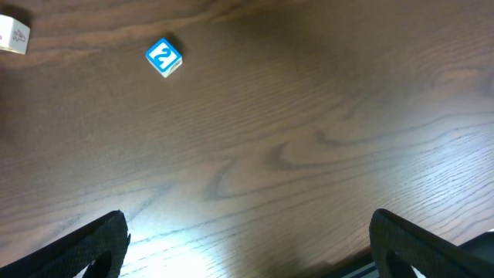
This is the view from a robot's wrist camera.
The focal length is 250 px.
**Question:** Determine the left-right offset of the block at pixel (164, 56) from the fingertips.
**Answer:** left by 93mm

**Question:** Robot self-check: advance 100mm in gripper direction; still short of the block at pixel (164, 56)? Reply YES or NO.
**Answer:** YES

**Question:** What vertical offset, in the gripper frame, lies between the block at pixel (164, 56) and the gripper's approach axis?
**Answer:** up by 37mm

